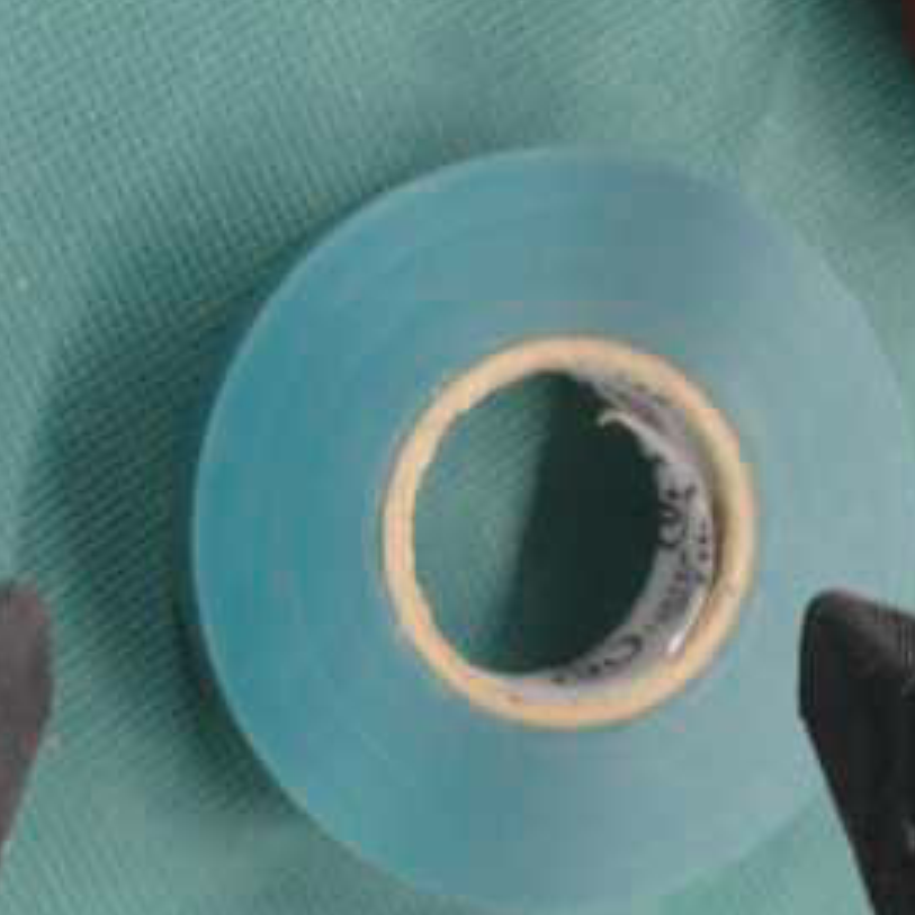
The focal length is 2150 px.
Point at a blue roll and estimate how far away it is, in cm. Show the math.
Position in the image: (606, 774)
Endpoints: (387, 870), (706, 185)
Apparent size = sqrt((706 - 387)^2 + (870 - 185)^2) = 756 px
Physical size ≈ 7.2 cm
Depth = focal length * physical size / apparent size = 2150 * 7.2 / 756 = 20.5 cm
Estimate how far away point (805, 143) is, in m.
0.227
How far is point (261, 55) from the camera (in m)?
0.212
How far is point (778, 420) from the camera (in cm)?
20.9
